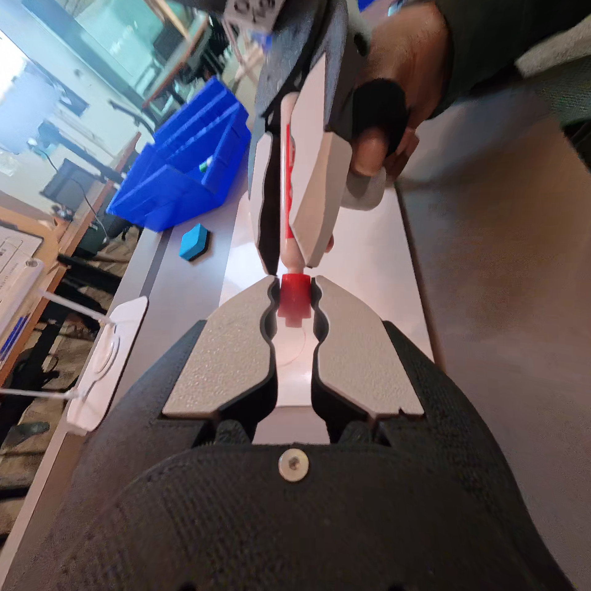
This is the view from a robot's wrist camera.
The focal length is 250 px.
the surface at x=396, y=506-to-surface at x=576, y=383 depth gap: 7.5 centimeters.
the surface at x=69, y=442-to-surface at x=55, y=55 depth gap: 356.7 centimeters.
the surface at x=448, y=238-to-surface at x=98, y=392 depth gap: 23.5 centimeters.
